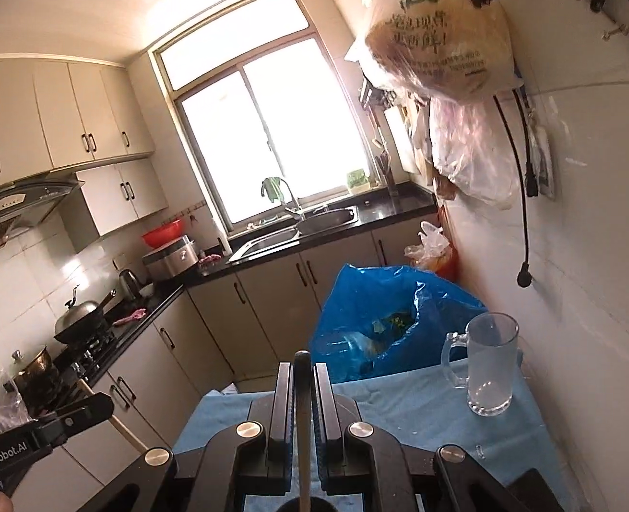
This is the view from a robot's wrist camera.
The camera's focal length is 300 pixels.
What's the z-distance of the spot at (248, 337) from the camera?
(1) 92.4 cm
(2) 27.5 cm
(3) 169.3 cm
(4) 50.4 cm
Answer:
(3)
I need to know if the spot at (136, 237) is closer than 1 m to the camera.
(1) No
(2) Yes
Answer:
(1)
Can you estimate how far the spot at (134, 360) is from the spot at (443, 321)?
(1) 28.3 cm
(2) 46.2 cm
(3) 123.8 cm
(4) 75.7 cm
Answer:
(3)
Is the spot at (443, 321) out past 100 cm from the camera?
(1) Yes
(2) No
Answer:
(2)
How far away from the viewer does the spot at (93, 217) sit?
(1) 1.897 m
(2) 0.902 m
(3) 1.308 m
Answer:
(3)
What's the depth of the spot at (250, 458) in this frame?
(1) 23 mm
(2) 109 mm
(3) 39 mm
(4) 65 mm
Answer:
(4)
